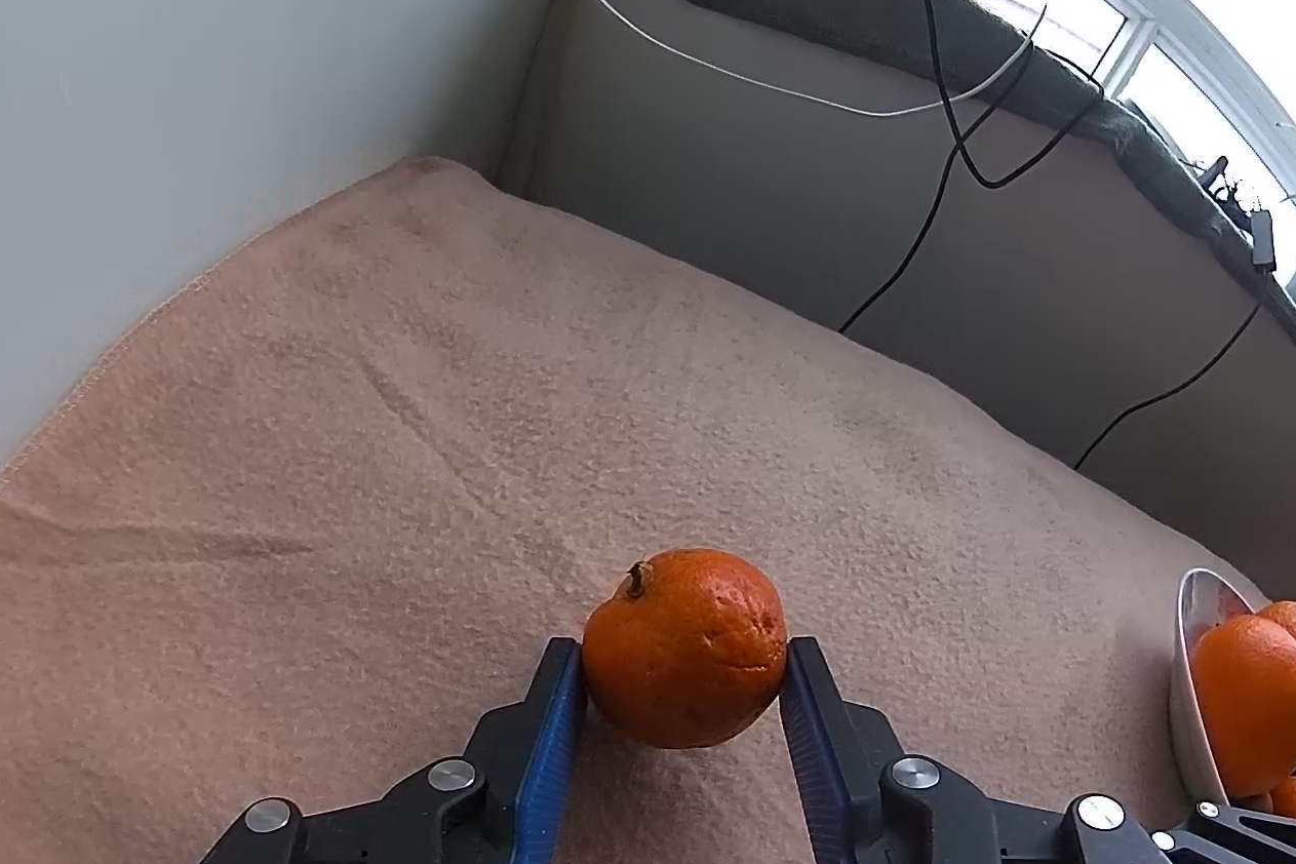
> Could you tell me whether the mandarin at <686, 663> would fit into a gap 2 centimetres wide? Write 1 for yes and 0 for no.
0
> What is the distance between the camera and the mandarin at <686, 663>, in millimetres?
105
